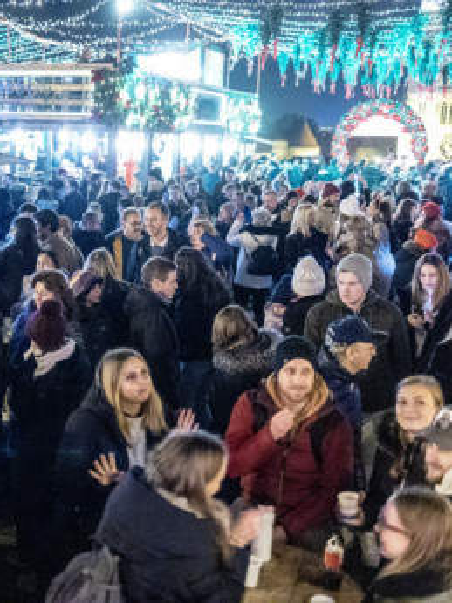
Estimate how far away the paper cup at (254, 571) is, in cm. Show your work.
Edge pixels: (256, 556), (250, 588)
Actual span ≈ 13.6 cm
Span in pixels = √((256 - 250)² + (588 - 556)²) = 33 px
Focal length ≈ 840 px
Distance from the camera = focal length × actual span / span in pixels = 840 × 13.6 / 33 = 346.2 cm
